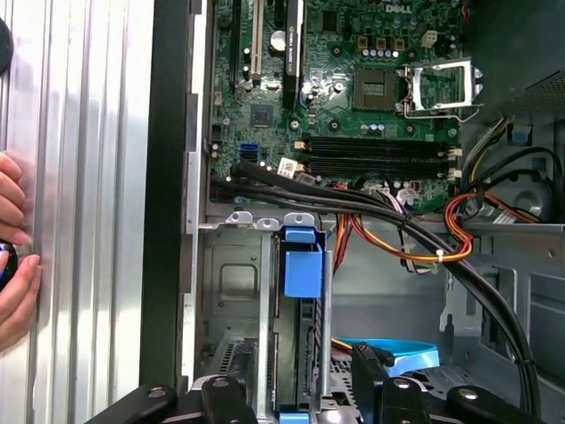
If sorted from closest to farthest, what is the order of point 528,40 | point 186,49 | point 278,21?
point 186,49 < point 528,40 < point 278,21

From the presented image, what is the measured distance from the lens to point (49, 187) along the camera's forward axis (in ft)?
1.162

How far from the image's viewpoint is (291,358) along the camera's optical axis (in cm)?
20.4

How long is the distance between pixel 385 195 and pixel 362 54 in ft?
0.465

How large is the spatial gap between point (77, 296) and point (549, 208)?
48.6cm

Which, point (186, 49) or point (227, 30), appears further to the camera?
point (227, 30)

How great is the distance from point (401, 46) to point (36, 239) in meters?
0.411

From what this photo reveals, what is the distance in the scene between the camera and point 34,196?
353 mm

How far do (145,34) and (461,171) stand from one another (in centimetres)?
34.8

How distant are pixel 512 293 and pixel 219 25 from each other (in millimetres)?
349

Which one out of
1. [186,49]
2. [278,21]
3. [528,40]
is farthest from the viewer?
[278,21]

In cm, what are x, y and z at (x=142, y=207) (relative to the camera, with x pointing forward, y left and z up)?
(35.6, 14.1, 0.4)

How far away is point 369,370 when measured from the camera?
11.8cm

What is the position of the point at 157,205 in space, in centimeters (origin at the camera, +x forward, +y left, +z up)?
(18.3, 6.5, 0.3)

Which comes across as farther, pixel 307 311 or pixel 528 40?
pixel 528 40

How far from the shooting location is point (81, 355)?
35.1 cm

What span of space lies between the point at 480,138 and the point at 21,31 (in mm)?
477

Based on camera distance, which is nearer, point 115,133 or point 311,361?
point 311,361

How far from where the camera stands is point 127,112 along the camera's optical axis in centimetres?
35.8

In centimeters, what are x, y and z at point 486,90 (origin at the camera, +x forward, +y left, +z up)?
(31.9, -18.5, 11.1)

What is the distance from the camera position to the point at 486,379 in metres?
0.294

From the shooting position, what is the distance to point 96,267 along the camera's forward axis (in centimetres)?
35.4

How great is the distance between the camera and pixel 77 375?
0.350 metres
